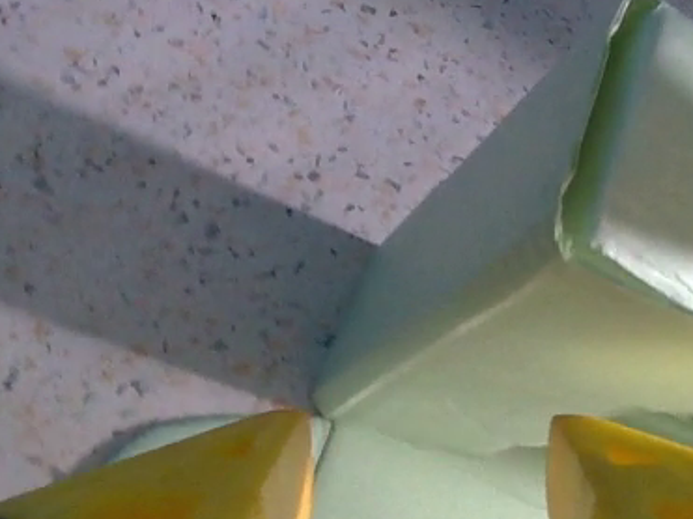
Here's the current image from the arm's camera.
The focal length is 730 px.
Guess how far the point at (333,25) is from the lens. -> 19.8 cm
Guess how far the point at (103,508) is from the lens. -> 7.4 cm
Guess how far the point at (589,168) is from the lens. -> 7.9 cm
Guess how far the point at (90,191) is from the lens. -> 16.1 cm
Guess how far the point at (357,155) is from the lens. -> 18.5 cm
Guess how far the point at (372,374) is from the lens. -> 13.2 cm
